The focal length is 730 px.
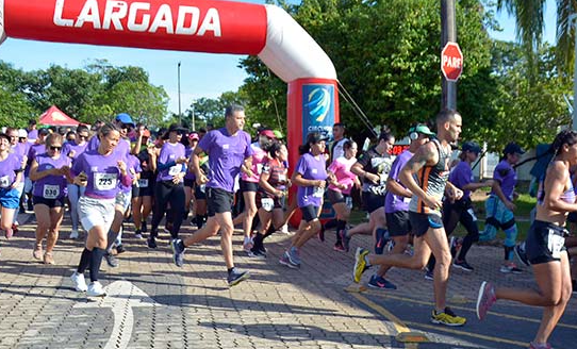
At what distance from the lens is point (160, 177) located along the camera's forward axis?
10941mm

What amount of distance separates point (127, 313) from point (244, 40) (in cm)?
753

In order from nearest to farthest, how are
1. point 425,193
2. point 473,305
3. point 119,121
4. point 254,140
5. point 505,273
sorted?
1. point 425,193
2. point 473,305
3. point 505,273
4. point 119,121
5. point 254,140

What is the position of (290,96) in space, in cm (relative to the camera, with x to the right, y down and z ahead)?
(4, -150, 1397)

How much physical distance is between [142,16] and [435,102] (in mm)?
10620

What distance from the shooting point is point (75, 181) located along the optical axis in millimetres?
7544

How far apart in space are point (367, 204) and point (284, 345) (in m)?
5.34

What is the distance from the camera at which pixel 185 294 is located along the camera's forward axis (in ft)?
25.3

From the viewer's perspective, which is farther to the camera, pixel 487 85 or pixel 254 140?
pixel 487 85

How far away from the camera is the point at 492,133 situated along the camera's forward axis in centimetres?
2249

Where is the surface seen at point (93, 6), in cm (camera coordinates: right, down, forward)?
(-325, -280, 1232)

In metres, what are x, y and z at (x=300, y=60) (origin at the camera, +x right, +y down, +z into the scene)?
(0.23, -2.10, 13.36)

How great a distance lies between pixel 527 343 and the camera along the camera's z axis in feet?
18.9

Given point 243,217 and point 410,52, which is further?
point 410,52

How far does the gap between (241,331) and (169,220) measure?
16.5 ft

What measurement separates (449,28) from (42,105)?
63.7 metres

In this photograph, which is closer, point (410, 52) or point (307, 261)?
point (307, 261)

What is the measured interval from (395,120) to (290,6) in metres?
7.28

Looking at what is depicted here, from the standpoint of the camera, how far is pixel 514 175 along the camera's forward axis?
30.6 feet

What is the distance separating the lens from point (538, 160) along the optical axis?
8953 mm

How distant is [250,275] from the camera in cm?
899

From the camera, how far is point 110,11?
1240 cm

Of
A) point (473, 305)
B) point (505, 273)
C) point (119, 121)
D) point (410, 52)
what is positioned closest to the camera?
point (473, 305)
